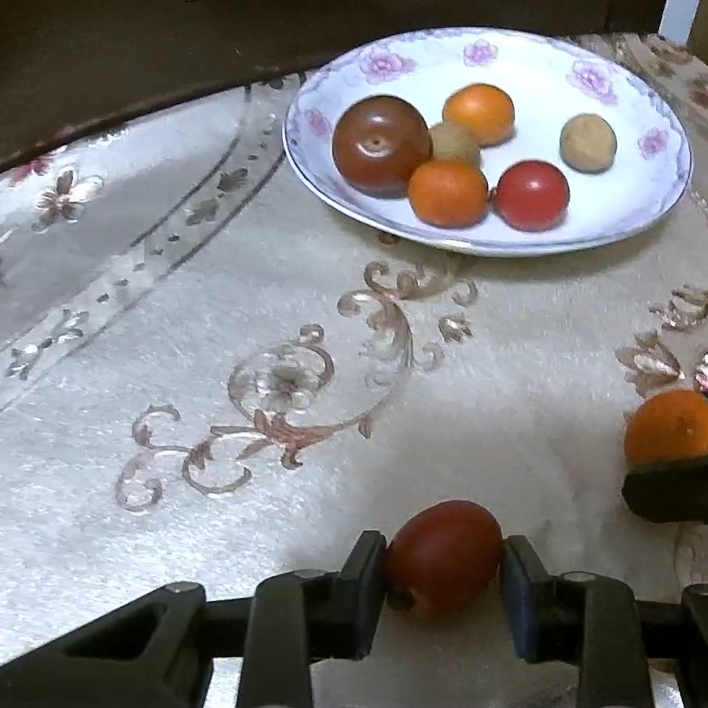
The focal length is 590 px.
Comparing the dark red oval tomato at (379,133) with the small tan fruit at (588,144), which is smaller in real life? small tan fruit
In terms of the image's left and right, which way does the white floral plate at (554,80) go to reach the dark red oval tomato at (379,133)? left
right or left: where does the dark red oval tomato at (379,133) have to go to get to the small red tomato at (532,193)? right
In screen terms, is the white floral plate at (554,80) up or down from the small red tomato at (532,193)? up
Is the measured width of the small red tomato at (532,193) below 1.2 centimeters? No.
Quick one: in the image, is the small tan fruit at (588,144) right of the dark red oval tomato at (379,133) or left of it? right
